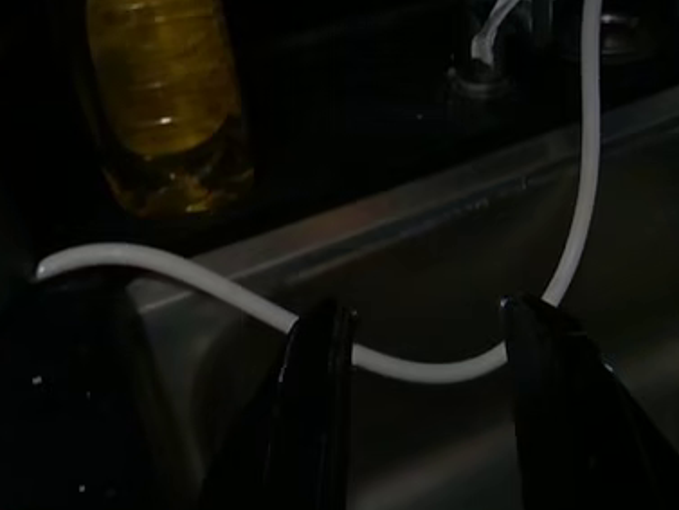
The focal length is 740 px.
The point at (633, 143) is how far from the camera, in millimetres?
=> Around 461 mm
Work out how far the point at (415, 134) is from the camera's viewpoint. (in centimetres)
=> Around 44.9 cm
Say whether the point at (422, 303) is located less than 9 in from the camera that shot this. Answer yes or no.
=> No
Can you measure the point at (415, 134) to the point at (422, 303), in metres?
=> Around 0.104 m
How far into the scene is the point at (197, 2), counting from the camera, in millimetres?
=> Around 368 mm
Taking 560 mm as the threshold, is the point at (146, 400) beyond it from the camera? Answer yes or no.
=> No
